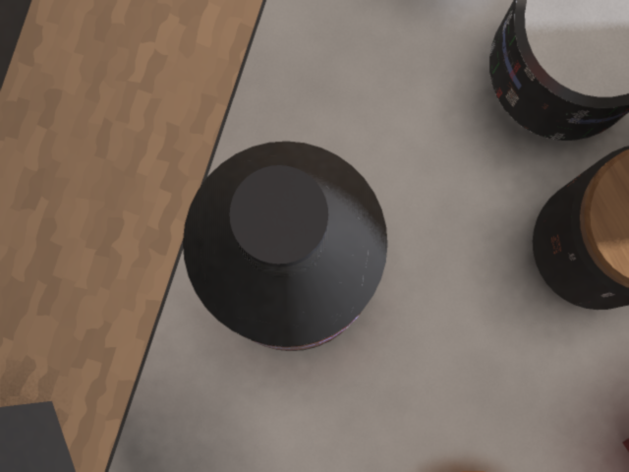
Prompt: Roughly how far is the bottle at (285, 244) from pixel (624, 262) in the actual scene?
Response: 202 millimeters

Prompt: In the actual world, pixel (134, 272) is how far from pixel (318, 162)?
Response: 988 millimeters

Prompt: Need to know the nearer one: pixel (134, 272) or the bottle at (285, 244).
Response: the bottle at (285, 244)

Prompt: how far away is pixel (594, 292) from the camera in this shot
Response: 725 millimeters

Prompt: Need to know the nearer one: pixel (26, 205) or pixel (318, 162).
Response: pixel (318, 162)

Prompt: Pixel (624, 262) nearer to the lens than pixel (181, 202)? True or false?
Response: true

